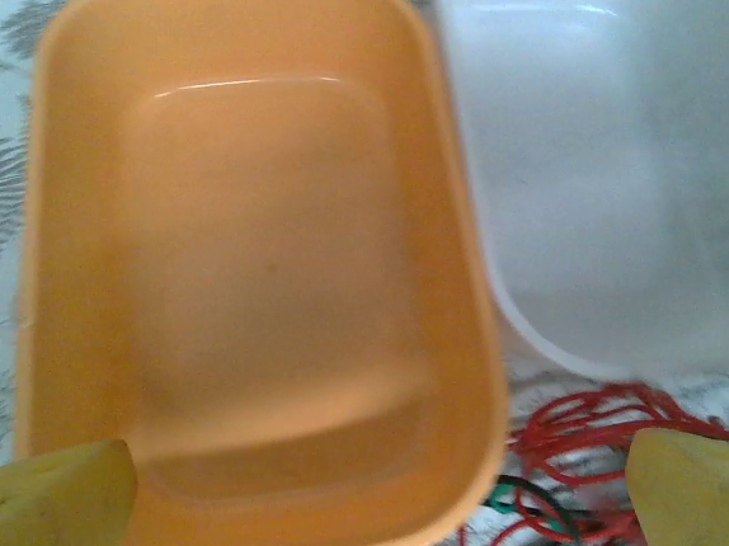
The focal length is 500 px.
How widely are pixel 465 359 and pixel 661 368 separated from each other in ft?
0.402

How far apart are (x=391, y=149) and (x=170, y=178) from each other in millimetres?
115

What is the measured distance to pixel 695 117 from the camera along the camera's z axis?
0.274 meters

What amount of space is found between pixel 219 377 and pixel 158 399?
0.028 metres

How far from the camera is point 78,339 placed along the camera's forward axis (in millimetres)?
201

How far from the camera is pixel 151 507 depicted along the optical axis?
206 millimetres

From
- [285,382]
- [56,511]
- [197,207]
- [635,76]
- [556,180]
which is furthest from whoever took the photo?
[635,76]

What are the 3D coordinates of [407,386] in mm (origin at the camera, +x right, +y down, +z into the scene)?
(20, 54, 232)

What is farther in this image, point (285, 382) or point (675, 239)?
point (675, 239)

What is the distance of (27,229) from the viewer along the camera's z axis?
17.9cm

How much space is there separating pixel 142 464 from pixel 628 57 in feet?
1.141

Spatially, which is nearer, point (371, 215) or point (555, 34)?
point (371, 215)

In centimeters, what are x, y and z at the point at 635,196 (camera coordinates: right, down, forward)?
(15.2, -4.3, 27.3)

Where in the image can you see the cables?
(583, 475)

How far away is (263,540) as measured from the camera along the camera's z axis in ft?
0.570

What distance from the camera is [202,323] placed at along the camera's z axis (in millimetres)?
234

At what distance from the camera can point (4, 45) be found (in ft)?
0.895

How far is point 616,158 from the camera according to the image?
28.0cm
